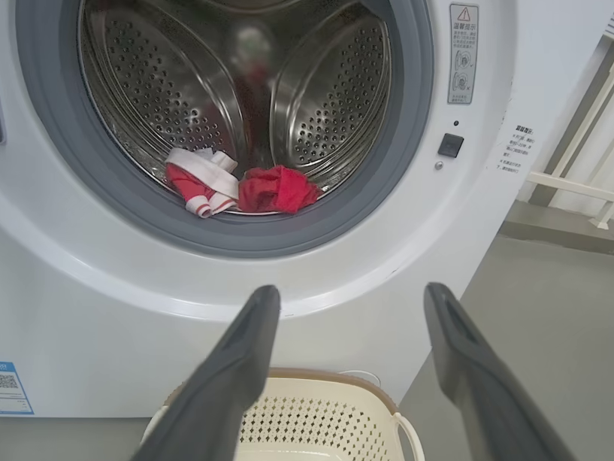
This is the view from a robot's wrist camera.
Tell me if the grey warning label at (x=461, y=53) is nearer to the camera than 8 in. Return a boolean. False
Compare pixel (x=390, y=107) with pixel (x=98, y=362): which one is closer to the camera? Pixel (x=390, y=107).
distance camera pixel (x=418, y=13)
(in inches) Roughly 11.3 in.
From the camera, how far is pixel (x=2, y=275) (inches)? Roughly 14.6 in.
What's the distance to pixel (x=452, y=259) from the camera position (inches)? Roughly 16.3 in.
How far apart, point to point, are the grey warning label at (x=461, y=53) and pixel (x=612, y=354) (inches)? Roughly 37.1 in.
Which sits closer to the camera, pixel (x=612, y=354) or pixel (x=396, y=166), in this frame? Pixel (x=396, y=166).
